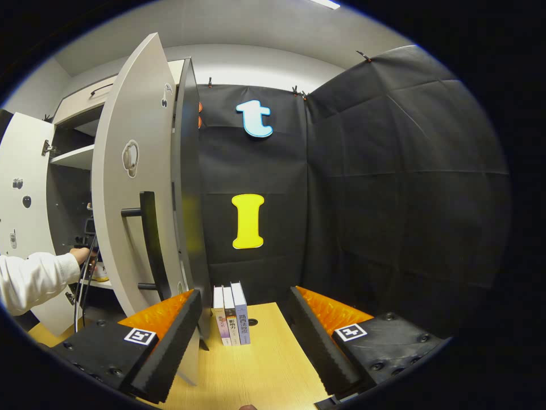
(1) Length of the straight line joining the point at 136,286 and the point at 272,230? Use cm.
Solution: ~91.5 centimetres.
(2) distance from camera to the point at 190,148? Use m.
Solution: ~0.472 metres.
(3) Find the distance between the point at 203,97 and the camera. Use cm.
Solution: ~86.2 centimetres.
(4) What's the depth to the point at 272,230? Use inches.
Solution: ~41.1 inches.
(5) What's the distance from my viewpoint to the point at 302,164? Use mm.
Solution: ~1111 millimetres.
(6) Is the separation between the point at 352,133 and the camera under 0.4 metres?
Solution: Nope.
